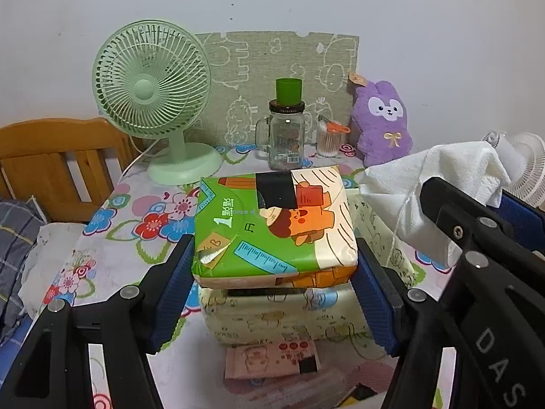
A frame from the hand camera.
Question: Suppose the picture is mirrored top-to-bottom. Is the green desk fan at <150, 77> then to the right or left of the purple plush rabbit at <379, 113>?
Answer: left

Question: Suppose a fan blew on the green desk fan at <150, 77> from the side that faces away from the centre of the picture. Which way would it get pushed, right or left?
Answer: right

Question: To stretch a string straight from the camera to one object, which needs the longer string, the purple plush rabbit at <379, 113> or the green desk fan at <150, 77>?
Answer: the purple plush rabbit

